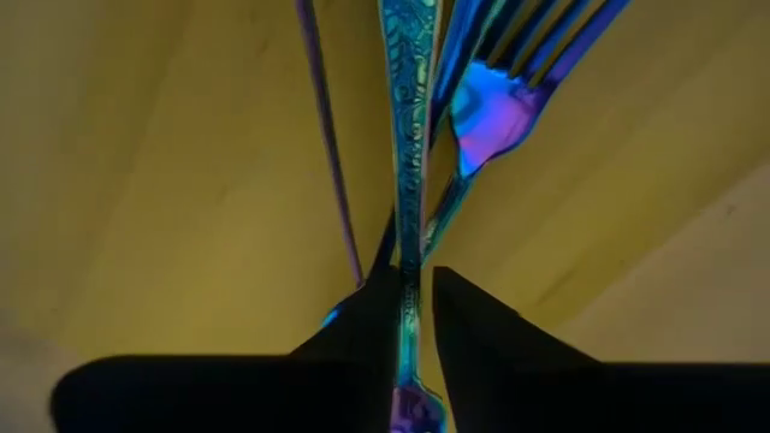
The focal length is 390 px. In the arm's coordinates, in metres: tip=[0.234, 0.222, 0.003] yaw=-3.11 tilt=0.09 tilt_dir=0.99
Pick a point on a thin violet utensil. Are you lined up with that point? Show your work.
Thin violet utensil: pixel (331, 156)
Going straight down, the gripper lands at: (423, 288)
Error right in the image ≈ -0.027 m
Error up in the image ≈ 0.034 m
Image right, in the arm's axes = (cos(yaw), sin(yaw)) = (cos(-3.11), sin(-3.11)) = (-1.000, -0.032)
Image up, in the arm's axes = (-sin(yaw), cos(yaw)) = (0.032, -1.000)
Move = error right * image right + error up * image up = -0.027 * (-1.000, -0.032) + 0.034 * (0.032, -1.000) = (0.028, -0.033) m
Goal = tip + move = (0.234, 0.222) + (0.028, -0.033) = (0.262, 0.189) m
Length of the move = sqrt(0.028^2 + (-0.033)^2) = 0.043 m
Lined up (within 0.02 m)? 0.043 >= 0.02, so no
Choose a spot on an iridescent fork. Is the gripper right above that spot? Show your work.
Iridescent fork: pixel (487, 114)
Going straight down, the gripper lands at: (423, 288)
Error right in the image ≈ 0.014 m
Error up in the image ≈ 0.047 m
Image right, in the arm's axes = (cos(yaw), sin(yaw)) = (cos(-3.11), sin(-3.11)) = (-1.000, -0.032)
Image up, in the arm's axes = (-sin(yaw), cos(yaw)) = (0.032, -1.000)
Move = error right * image right + error up * image up = 0.014 * (-1.000, -0.032) + 0.047 * (0.032, -1.000) = (-0.012, -0.047) m
Goal = tip + move = (0.234, 0.222) + (-0.012, -0.047) = (0.222, 0.175) m
Length of the move = sqrt((-0.012)^2 + (-0.047)^2) = 0.049 m
Lined up (within 0.02 m)? 0.049 >= 0.02, so no
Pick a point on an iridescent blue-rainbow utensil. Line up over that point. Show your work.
Iridescent blue-rainbow utensil: pixel (407, 144)
Going straight down, the gripper lands at: (423, 288)
Error right in the image ≈ -0.006 m
Error up in the image ≈ 0.041 m
Image right, in the arm's axes = (cos(yaw), sin(yaw)) = (cos(-3.11), sin(-3.11)) = (-1.000, -0.032)
Image up, in the arm's axes = (-sin(yaw), cos(yaw)) = (0.032, -1.000)
Move = error right * image right + error up * image up = -0.006 * (-1.000, -0.032) + 0.041 * (0.032, -1.000) = (0.007, -0.041) m
Goal = tip + move = (0.234, 0.222) + (0.007, -0.041) = (0.241, 0.181) m
Length of the move = sqrt(0.007^2 + (-0.041)^2) = 0.042 m
Lined up before the move (within 0.02 m)? 0.042 >= 0.02, so no
